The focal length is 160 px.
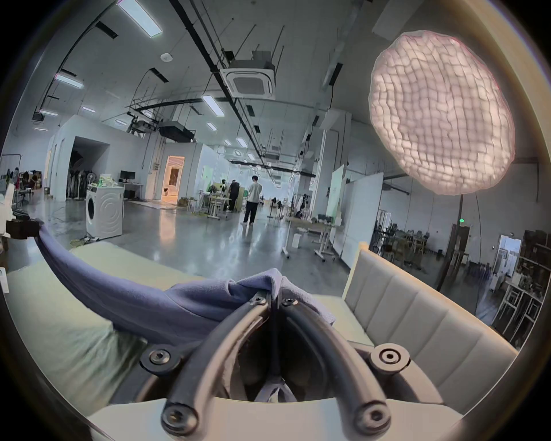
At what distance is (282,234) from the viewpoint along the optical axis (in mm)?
4893

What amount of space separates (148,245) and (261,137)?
271.42 inches

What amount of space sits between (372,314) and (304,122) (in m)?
7.39

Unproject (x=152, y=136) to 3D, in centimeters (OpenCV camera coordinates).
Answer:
(-554.0, -376.0, 529.1)

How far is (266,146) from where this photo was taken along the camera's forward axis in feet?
24.33

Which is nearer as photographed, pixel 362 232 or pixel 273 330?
pixel 273 330

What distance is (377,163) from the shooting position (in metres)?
6.55

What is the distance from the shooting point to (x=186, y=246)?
2.54 m

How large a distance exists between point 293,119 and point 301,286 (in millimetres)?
6701

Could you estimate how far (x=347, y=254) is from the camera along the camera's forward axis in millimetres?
2952

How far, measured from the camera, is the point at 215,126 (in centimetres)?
632.5

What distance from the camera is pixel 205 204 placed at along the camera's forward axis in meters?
6.18

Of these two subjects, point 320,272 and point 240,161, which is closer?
point 320,272

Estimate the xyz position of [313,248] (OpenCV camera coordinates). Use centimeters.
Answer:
(95.0, 68.7, 396.5)

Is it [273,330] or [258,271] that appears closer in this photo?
[273,330]

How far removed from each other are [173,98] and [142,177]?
3570 mm

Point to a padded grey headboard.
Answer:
[418,322]

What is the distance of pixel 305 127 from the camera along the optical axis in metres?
6.46
